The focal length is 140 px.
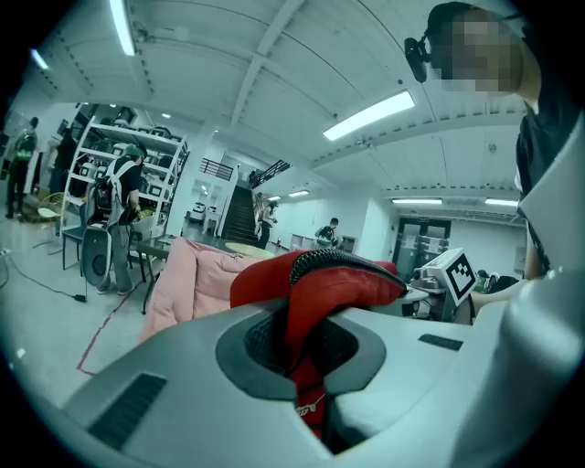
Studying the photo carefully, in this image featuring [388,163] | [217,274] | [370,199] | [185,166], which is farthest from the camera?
[370,199]

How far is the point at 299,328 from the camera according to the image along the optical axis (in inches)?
3.25

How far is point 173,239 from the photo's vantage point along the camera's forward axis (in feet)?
3.671

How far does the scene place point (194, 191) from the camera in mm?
5327

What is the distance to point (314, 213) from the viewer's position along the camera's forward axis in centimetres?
454.3

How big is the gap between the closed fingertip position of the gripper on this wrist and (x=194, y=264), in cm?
63.3

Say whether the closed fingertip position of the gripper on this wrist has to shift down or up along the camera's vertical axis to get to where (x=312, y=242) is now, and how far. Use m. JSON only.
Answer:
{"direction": "down", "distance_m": 0.282}

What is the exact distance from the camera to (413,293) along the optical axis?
16.0 centimetres

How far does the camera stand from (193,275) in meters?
0.517

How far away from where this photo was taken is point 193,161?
1943mm

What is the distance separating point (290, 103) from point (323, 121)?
59.1 cm

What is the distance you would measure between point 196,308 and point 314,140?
3008 mm

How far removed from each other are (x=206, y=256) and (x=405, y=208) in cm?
530.3

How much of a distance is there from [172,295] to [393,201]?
420.0cm

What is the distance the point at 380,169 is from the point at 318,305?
3.535m

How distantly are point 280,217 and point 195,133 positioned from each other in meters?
4.400

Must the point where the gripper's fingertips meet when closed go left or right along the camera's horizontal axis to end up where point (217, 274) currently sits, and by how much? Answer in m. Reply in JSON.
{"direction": "left", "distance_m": 0.360}

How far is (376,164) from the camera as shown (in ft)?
8.286

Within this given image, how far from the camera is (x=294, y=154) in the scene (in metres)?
3.002

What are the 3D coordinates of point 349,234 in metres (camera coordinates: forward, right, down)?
(3.408, 1.459, 0.089)

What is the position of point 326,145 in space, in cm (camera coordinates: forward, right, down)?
(250.2, 68.4, -173.5)

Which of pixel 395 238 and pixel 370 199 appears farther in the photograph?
pixel 395 238

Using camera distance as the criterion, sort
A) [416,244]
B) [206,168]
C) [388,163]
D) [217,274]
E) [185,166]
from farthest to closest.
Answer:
[206,168] → [416,244] → [388,163] → [185,166] → [217,274]

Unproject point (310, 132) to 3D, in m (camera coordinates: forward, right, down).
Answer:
(2.246, 0.321, -1.832)

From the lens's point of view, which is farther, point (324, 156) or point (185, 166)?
point (324, 156)

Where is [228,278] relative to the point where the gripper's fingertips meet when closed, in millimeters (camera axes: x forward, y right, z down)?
(489, -316, 171)

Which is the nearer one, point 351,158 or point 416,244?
point 351,158
